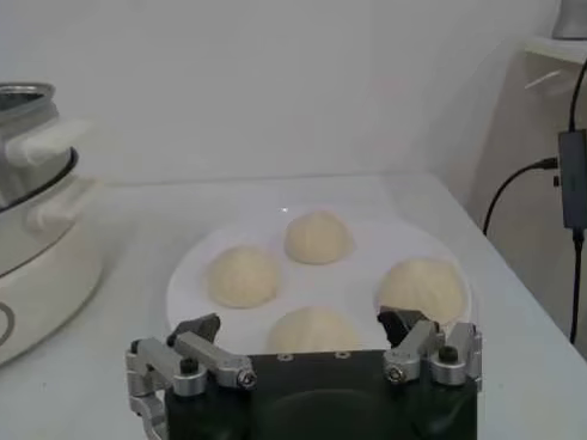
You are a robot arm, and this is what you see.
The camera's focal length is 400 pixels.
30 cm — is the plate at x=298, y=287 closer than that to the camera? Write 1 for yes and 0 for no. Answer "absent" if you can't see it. 0
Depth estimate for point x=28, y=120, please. about 34.8 cm
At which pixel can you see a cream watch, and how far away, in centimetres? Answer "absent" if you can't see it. absent
